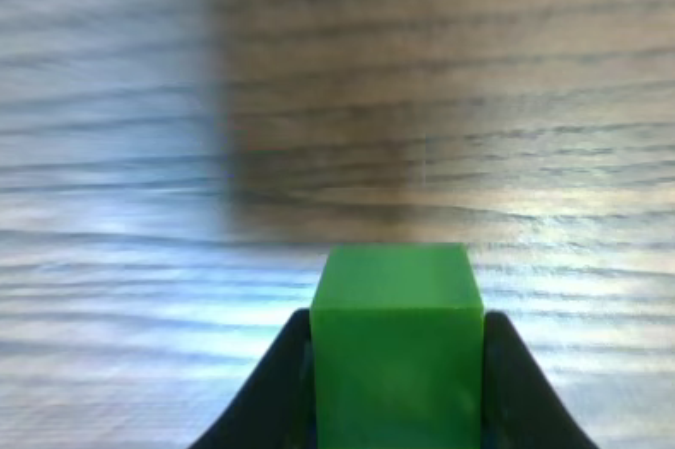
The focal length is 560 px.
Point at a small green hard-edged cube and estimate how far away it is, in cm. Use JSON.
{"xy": [395, 306], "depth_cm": 8.8}
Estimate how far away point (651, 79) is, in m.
0.130
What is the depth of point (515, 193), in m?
0.137
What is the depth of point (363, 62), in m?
0.128
